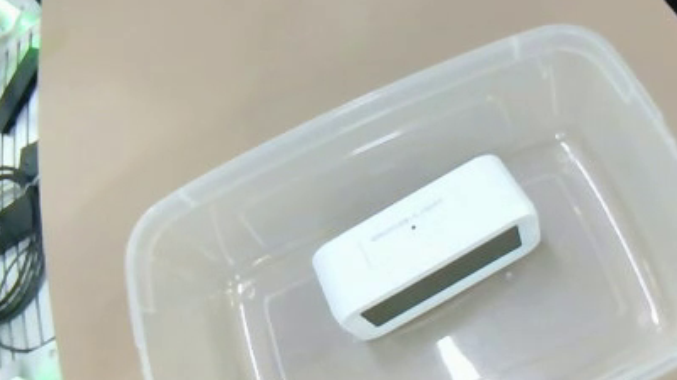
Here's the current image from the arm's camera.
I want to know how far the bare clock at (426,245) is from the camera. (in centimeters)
around 35.1 centimeters
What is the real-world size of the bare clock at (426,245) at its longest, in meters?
around 0.132 meters
